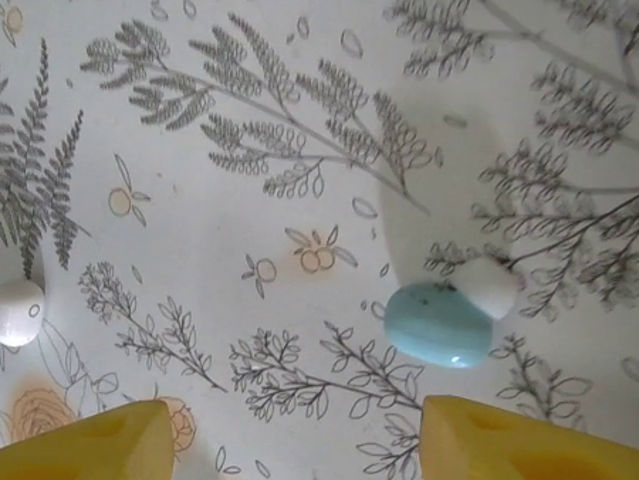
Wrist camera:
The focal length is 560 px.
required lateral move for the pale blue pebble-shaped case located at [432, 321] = right
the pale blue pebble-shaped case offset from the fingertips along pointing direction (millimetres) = 21
